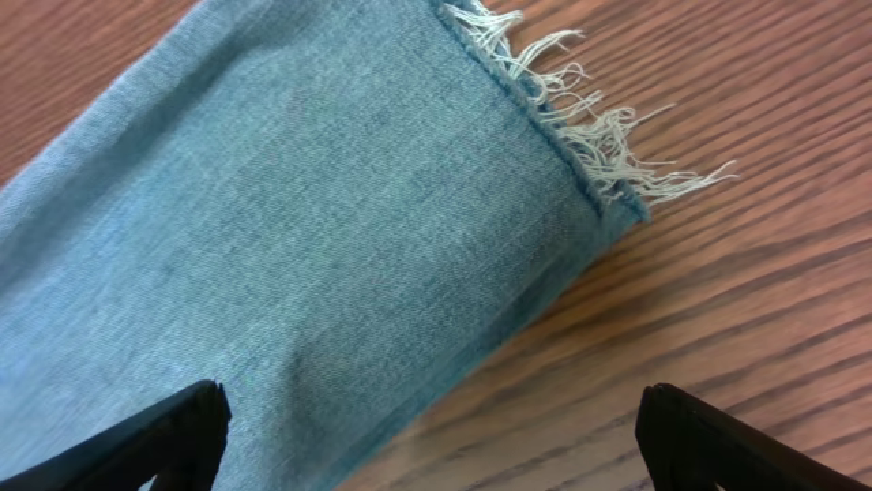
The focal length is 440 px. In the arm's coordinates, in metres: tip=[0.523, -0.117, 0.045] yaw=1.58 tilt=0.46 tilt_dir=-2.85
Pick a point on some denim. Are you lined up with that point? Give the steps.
Denim: at (307, 213)
Where the gripper would land: (451, 356)
Gap right in the image ≈ -0.047 m
Gap up in the image ≈ 0.045 m
Image right, in the arm's axes = (cos(yaw), sin(yaw)) = (cos(1.58), sin(1.58)) = (-0.009, 1.000)
Image up, in the arm's axes = (-sin(yaw), cos(yaw)) = (-1.000, -0.009)
Move = gap right × image right + gap up × image up = -0.047 × (-0.009, 1.000) + 0.045 × (-1.000, -0.009) = (-0.045, -0.047) m
Target = tip + move = (0.523, -0.117) + (-0.045, -0.047) = (0.478, -0.164) m
Distance to move = √((-0.045)² + (-0.047)²) = 0.065 m
Lined up (within 0.02 m)? 0.065 ≥ 0.02, so no
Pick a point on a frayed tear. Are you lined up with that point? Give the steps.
Frayed tear: at (594, 141)
Where the gripper would land: (451, 356)
Gap right in the image ≈ 0.044 m
Gap up in the image ≈ 0.068 m
Image right, in the arm's axes = (cos(yaw), sin(yaw)) = (cos(1.58), sin(1.58)) = (-0.009, 1.000)
Image up, in the arm's axes = (-sin(yaw), cos(yaw)) = (-1.000, -0.009)
Move = gap right × image right + gap up × image up = 0.044 × (-0.009, 1.000) + 0.068 × (-1.000, -0.009) = (-0.068, 0.043) m
Target = tip + move = (0.523, -0.117) + (-0.068, 0.043) = (0.455, -0.074) m
Distance to move = √((-0.068)² + 0.043²) = 0.080 m
Lined up (within 0.02 m)? 0.080 ≥ 0.02, so no
